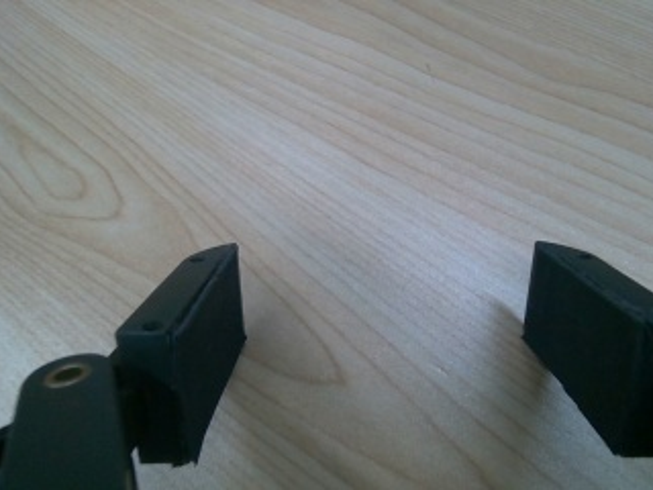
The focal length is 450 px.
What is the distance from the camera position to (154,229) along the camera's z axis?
12.2 centimetres

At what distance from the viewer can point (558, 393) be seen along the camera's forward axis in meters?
0.096

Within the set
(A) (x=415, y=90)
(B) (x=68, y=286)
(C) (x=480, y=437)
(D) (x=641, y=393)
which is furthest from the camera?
(A) (x=415, y=90)

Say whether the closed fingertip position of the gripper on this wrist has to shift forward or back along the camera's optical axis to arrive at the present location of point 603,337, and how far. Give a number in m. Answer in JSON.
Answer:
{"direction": "back", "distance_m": 0.046}

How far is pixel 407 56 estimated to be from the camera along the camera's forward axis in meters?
0.153

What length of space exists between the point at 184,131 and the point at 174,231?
0.119 ft

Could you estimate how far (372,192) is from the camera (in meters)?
0.125

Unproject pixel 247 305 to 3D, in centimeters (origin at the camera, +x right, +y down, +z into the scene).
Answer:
(-1.9, 1.5, 11.0)

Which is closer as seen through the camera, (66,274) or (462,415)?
(462,415)

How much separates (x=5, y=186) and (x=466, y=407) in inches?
5.45

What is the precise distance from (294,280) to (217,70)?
0.085 meters

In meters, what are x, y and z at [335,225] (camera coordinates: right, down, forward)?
(0.003, -0.005, 0.120)

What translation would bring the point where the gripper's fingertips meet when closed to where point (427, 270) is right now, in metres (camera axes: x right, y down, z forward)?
(0.011, 0.000, 0.001)

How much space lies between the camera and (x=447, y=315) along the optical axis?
106 mm

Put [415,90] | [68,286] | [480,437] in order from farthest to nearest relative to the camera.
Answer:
1. [415,90]
2. [68,286]
3. [480,437]

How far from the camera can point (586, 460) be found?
89 millimetres

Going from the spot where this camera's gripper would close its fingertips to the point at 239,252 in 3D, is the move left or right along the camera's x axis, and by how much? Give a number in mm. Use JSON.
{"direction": "left", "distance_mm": 37}

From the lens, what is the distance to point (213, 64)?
0.155 metres

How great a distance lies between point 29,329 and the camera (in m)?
0.109

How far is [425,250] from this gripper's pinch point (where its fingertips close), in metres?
0.013

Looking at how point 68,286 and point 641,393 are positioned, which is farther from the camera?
point 68,286

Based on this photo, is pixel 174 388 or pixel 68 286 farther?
pixel 68 286

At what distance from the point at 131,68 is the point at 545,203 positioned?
0.141m

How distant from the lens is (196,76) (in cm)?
15.2

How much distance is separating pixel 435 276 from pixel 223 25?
123mm

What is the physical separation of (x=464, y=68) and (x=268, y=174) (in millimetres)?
78

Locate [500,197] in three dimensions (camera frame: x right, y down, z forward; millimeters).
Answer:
(49, -13, 122)
